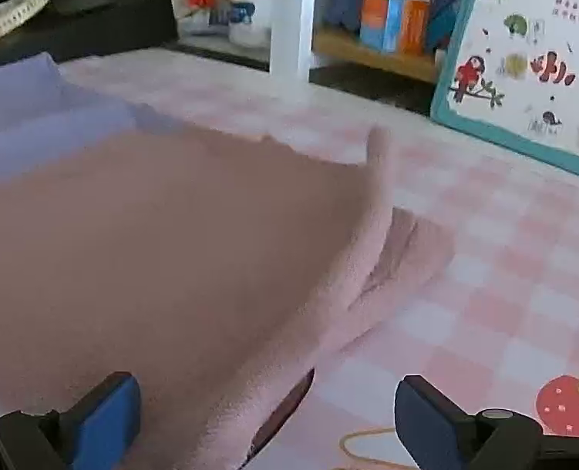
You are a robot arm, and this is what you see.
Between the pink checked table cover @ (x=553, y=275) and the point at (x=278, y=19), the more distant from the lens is the point at (x=278, y=19).
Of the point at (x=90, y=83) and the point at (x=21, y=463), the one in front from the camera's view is the point at (x=21, y=463).
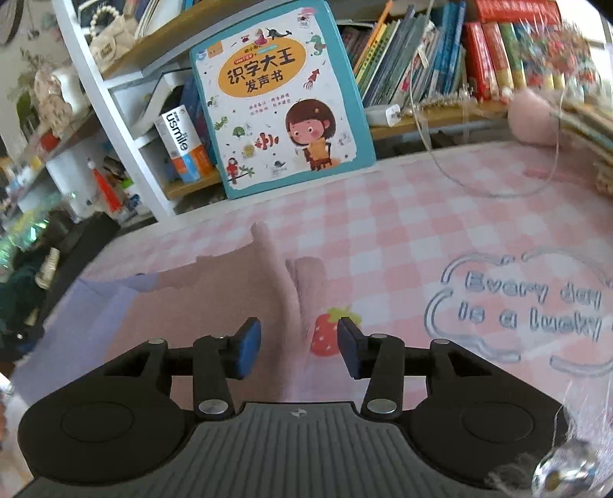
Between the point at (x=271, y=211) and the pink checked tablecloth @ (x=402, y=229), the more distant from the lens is the point at (x=271, y=211).
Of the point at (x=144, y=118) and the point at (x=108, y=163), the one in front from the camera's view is the point at (x=144, y=118).
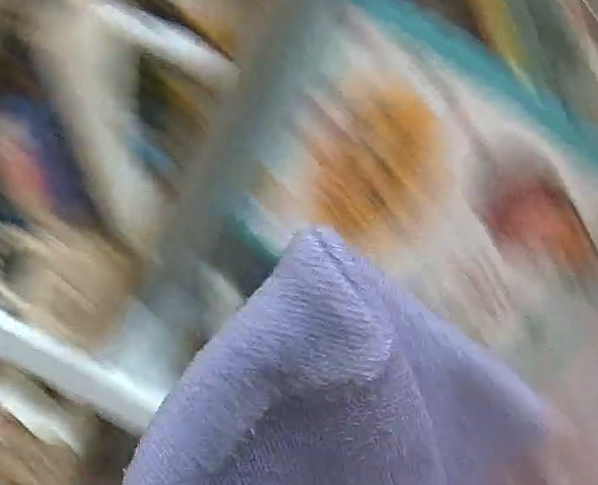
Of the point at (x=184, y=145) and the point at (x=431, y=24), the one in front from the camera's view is the point at (x=431, y=24).
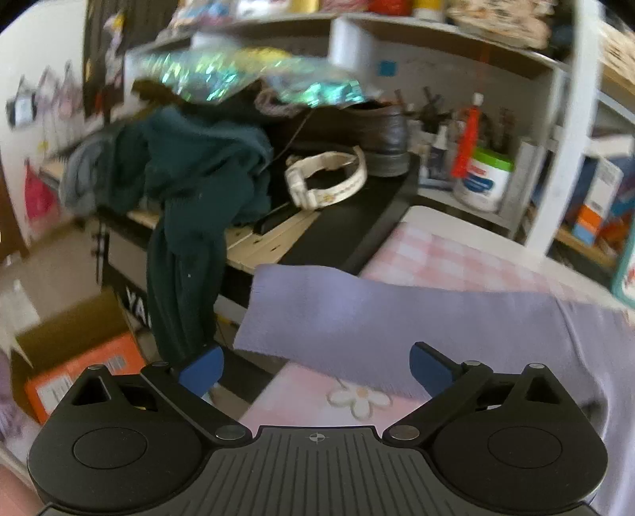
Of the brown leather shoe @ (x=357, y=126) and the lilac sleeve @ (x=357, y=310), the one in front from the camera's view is the lilac sleeve.
